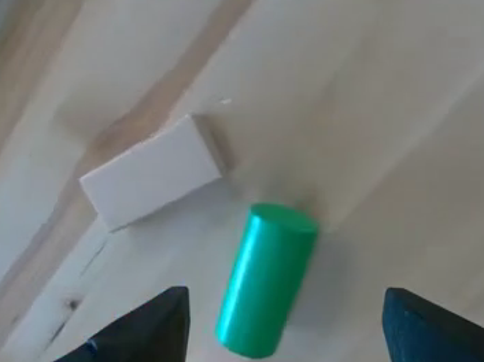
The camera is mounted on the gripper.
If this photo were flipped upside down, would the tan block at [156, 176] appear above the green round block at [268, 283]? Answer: No
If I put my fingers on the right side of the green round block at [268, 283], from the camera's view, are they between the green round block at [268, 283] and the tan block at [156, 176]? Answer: No
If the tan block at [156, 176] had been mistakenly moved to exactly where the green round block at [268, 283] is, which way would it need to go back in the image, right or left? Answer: Left
